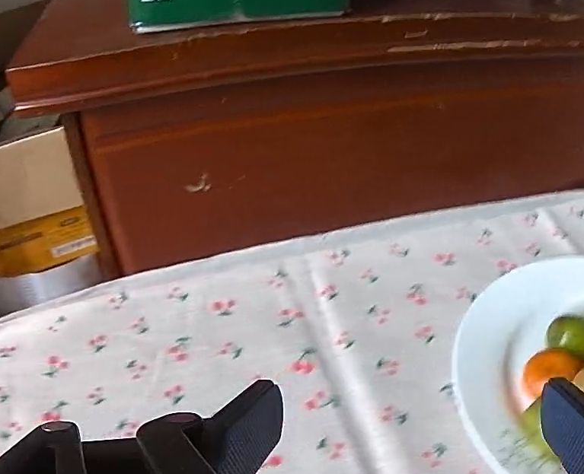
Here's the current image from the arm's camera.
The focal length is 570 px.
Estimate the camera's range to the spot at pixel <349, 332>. 33.9 centimeters
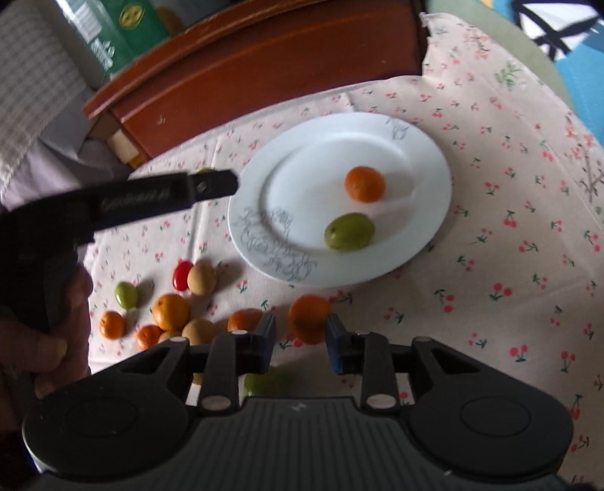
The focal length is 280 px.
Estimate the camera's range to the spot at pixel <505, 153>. 20.4 centimeters
